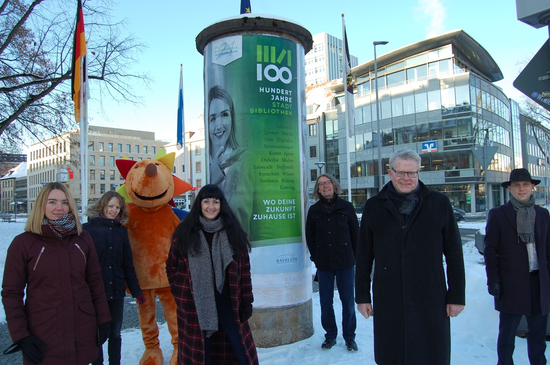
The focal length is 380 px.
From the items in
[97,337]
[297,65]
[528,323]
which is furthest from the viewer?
[297,65]

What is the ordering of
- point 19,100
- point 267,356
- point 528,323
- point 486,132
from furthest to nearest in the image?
point 486,132, point 19,100, point 267,356, point 528,323

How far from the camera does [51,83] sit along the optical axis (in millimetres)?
13031

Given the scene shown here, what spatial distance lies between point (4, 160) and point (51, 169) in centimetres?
5998

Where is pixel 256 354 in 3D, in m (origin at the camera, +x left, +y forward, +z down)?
(0.15, 3.06, 1.40)

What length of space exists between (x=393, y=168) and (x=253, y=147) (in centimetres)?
202

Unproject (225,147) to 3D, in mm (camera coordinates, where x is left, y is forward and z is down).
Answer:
(599, 4523, -417)

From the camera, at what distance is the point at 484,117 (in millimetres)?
37906

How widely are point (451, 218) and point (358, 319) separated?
3042 millimetres

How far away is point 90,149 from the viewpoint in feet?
235

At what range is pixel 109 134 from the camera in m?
77.1

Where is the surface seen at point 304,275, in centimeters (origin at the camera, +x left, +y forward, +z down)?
(-36, 464, 115)

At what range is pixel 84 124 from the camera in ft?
26.3

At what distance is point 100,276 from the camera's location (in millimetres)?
2961

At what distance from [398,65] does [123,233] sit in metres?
42.7

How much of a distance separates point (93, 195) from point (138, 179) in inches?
2994

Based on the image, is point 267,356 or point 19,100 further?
point 19,100

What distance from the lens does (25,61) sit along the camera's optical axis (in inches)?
499

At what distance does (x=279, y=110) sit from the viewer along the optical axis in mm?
4516

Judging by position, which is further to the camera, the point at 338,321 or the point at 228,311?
the point at 338,321

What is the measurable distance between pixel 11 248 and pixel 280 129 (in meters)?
2.91

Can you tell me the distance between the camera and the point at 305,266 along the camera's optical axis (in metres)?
4.69

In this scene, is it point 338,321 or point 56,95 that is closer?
point 338,321
